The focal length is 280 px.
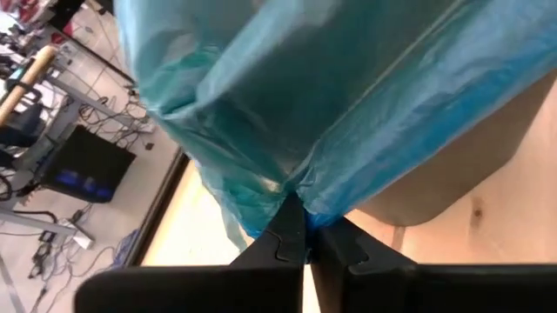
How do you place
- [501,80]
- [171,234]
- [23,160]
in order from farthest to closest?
[23,160] → [171,234] → [501,80]

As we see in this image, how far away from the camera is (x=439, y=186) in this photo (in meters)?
0.20

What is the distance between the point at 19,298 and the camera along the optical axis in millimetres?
2384

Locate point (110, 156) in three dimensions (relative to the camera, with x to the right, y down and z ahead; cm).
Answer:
(-137.7, -1.9, 225.7)

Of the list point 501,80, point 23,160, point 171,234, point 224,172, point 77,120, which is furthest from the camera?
point 77,120

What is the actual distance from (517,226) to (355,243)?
0.21m

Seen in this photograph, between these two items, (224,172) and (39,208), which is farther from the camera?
(39,208)

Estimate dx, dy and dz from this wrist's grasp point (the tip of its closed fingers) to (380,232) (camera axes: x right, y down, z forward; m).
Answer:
(0.082, 0.048, 0.149)

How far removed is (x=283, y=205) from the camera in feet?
0.30

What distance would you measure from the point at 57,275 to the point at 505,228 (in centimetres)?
294.5

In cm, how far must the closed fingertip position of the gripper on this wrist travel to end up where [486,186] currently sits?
19.8

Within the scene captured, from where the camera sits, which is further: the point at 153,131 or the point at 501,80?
the point at 153,131

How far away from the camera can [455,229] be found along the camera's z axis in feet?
0.74

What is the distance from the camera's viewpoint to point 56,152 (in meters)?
1.99

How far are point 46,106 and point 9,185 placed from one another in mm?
629

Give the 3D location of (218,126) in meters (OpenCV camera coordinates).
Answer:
(-0.020, -0.010, 0.088)

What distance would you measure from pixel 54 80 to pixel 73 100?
0.840 feet

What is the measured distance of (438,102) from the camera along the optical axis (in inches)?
2.76

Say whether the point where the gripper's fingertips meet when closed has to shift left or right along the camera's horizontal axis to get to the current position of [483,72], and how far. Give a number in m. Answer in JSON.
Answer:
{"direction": "right", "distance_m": 0.038}

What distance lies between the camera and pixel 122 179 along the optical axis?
7.731 ft

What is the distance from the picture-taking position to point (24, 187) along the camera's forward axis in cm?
203.6

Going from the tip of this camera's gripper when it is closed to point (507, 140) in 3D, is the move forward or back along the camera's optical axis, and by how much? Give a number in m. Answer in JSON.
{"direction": "forward", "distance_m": 0.087}

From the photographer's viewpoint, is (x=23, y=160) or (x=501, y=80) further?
(x=23, y=160)

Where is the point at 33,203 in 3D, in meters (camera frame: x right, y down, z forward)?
(-2.234, 0.404, 2.516)

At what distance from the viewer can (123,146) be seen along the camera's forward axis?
8.185ft

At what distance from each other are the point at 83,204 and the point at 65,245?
362mm

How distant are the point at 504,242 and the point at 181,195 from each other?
1.344 feet
